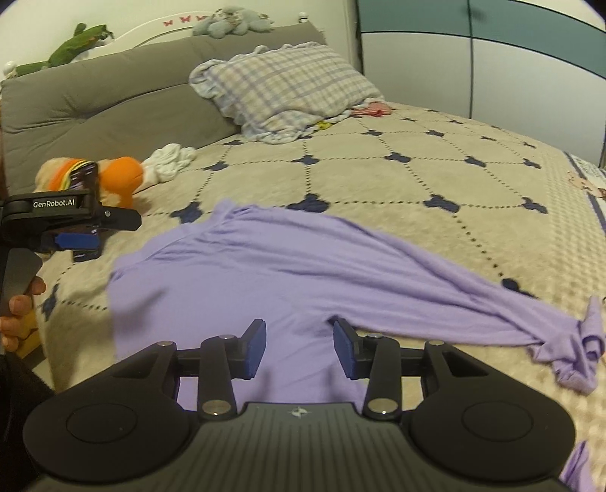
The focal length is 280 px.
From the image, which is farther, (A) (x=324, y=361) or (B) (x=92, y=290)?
(B) (x=92, y=290)

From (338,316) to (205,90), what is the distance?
847 millimetres

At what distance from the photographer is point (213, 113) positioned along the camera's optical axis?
79.4 cm

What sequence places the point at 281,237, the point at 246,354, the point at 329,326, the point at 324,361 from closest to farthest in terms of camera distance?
the point at 246,354, the point at 324,361, the point at 329,326, the point at 281,237

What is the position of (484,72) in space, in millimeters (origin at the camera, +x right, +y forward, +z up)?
(1044, 1062, 1036)

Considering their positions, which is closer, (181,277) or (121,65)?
(181,277)

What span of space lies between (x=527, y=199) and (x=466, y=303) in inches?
14.27

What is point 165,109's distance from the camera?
0.690 metres

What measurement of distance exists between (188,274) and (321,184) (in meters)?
0.276

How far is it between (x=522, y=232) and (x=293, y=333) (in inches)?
14.41

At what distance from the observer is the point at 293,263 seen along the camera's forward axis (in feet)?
0.995

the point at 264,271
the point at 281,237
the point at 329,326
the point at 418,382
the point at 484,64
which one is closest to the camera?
the point at 418,382

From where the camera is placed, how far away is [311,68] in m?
0.842

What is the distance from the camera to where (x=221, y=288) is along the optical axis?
11.26 inches

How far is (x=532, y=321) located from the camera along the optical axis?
0.640 ft

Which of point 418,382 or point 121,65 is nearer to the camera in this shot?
point 418,382

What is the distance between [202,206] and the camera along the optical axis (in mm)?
459

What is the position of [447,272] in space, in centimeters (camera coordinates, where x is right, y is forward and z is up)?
(15.8, 27.1, -1.6)

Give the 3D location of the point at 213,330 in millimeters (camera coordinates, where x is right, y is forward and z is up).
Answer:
(-78, 243, -66)

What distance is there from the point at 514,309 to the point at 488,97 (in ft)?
5.190

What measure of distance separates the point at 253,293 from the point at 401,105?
4.268 feet

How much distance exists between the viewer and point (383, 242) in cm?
32.4

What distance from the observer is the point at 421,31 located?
1.171 meters
